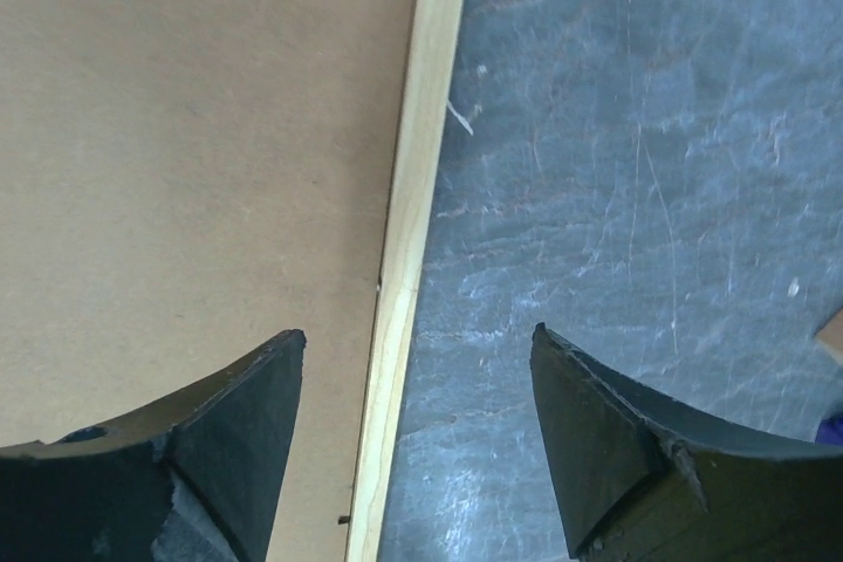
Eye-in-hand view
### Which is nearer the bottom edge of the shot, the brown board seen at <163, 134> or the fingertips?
The fingertips.

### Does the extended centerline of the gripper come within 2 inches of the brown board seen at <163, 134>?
Nope

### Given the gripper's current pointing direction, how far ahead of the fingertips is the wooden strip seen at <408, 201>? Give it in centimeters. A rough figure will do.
7 centimeters forward.

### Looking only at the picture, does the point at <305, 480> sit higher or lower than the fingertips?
Lower.

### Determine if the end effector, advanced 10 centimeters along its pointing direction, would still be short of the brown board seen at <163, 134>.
Nope

